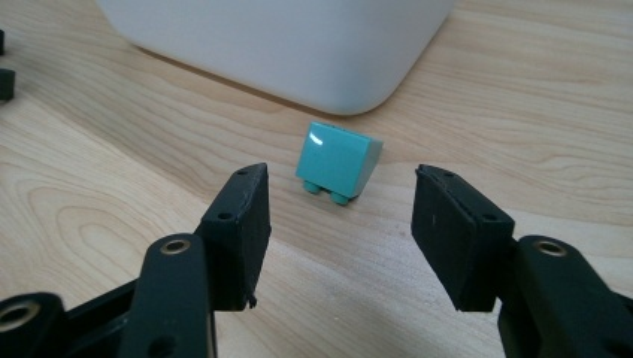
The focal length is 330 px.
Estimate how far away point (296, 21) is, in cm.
14.8
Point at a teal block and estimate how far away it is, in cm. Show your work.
Pixel: (341, 152)
Edge pixels: (327, 190), (347, 129)
Size in pixels = √((347 - 327)² + (190 - 129)²) = 64 px
Actual size ≈ 3.1 cm
Distance = focal length · actual size / size in pixels = 330 · 3.1 / 64 = 16.0 cm
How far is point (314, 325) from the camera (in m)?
0.135
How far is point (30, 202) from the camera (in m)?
0.189
